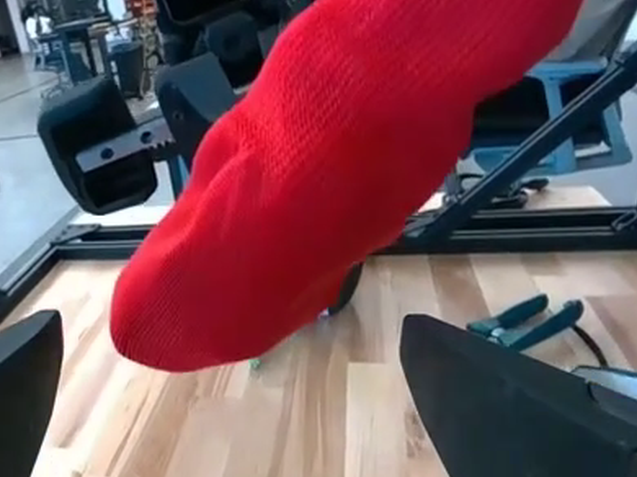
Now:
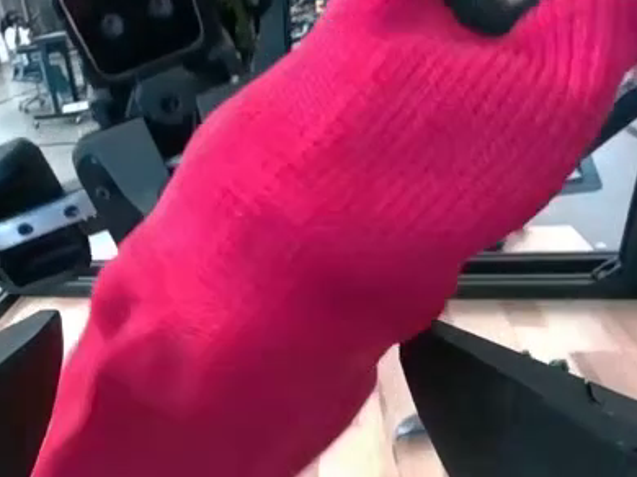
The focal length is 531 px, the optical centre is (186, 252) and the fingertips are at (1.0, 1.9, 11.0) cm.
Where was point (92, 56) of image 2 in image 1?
[167, 5]
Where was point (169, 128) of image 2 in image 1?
[232, 63]
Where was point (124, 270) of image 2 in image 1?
[226, 126]
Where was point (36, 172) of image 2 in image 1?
[115, 105]
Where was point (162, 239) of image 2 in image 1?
[253, 105]
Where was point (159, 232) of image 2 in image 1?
[251, 101]
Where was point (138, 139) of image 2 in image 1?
[210, 68]
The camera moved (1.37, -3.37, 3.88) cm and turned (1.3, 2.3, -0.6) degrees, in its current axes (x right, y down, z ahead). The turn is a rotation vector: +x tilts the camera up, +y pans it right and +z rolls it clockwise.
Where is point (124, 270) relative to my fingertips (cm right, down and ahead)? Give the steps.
Same point in image 1: (226, 126)
Lens distortion: small
Corrected for the turn = (226, 126) rotated by (-1.3, -2.3, 0.6) degrees = (206, 139)
Parallax in y = 139 - 270 = -131 px
Pixels from centre = 139 - 252 = -113 px
Depth = (focal length * move down - pixels from centre * move ahead) / parallax = (531 * (-3.37) - (-113) * 3.88) / (-131) = (-1789.47 - (-438.44)) / (-131) = -1351.03 / (-131) = 10.3 cm
Right of the camera = (x - centre x) * depth / focal length = (124 - 186) * 10.3 / 531 = -1.2 cm
Down from the camera = (y - centre y) * depth / focal length = (270 - 252) * 10.3 / 531 = 0.3 cm
From the fingertips = (right, down, depth) - fingertips = (-1.2, 0.3, 10.3) - (1.0, 1.9, 11.0) = (-2.2, -1.6, -0.7) cm
Would closing now pinch that exact spot? maybe
